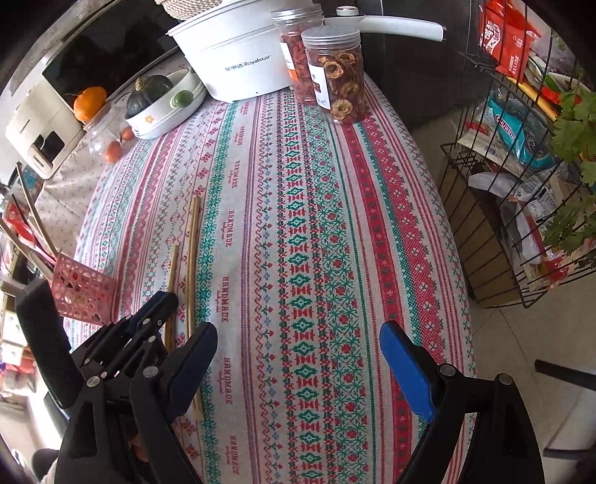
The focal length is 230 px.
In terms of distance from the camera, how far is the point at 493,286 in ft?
0.93

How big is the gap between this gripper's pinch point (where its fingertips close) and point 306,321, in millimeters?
40

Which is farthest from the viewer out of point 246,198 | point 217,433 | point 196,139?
point 196,139

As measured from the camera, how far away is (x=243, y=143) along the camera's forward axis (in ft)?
0.83

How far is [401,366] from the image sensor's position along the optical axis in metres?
0.08

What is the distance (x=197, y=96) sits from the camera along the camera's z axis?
0.953 ft

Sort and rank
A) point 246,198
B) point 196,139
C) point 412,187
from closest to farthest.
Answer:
point 412,187, point 246,198, point 196,139

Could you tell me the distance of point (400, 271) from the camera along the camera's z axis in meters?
0.16

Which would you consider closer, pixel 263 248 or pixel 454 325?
pixel 454 325

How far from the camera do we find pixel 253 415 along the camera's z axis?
0.488 ft

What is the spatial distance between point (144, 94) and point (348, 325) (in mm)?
455

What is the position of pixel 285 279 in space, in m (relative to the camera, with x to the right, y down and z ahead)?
(-0.011, 0.014, 0.183)

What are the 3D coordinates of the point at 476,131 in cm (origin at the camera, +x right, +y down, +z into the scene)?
(25.9, -19.1, 22.0)

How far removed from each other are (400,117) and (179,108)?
542 mm

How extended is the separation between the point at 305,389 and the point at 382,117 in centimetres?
29.4

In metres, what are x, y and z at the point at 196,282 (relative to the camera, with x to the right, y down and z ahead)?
(-0.097, 0.019, 0.201)

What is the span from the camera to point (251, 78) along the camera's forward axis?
0.24m

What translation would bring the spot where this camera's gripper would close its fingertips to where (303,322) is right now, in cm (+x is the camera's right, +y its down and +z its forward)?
(0.2, 0.9, 3.9)

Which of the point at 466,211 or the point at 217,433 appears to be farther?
the point at 466,211

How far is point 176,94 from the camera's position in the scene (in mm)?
254

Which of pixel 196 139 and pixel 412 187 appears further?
pixel 196 139

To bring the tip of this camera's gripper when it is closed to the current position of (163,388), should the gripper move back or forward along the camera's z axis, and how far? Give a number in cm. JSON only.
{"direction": "back", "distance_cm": 6.8}

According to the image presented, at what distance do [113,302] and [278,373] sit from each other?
0.773 feet

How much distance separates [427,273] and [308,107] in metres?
0.25

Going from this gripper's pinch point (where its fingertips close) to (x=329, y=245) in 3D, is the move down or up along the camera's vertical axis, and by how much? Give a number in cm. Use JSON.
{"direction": "up", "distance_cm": 5.0}

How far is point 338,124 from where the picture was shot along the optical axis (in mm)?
234

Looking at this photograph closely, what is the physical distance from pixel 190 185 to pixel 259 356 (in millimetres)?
214
